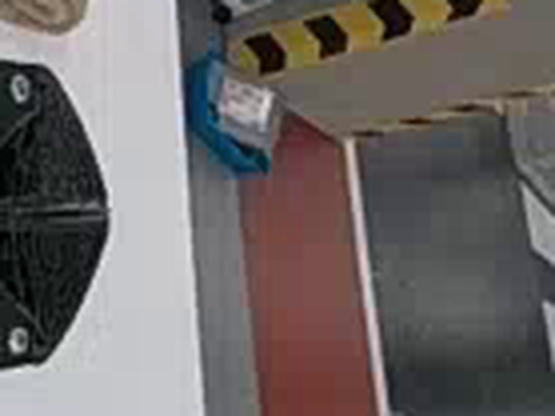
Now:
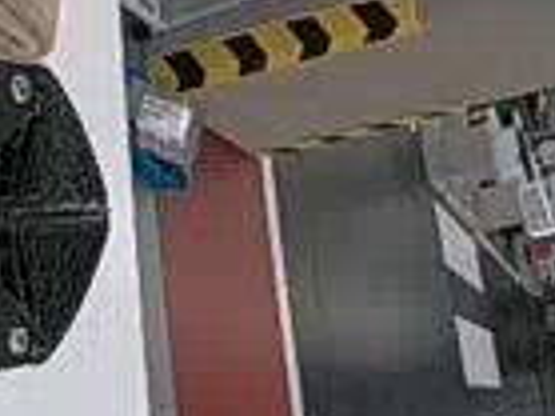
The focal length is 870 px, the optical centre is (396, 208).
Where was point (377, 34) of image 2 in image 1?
[461, 11]
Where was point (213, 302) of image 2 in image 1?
[296, 286]
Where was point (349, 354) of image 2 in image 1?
[433, 339]
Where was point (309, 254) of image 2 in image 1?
[393, 238]
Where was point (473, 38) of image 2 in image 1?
out of view
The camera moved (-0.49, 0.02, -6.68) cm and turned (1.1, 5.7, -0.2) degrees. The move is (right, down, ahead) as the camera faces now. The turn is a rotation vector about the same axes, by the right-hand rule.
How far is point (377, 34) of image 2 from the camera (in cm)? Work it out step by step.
Match in image 1: (461, 11)
Lens distortion: small
Corrected for the turn = (461, 11) rotated by (-1.1, -5.7, 0.2) degrees = (375, 29)
Disparity in y = 29 - 34 = -5 px, too small to triangulate
Estimated depth ≈ 237.4 cm
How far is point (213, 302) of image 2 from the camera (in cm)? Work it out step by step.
Match in image 1: (296, 286)
Lens distortion: small
Corrected for the turn = (296, 286) rotated by (-1.1, -5.7, 0.2) degrees = (206, 304)
Disparity in x = 206 - 213 = -7 px, too small to triangulate
Estimated depth ≈ 262.3 cm
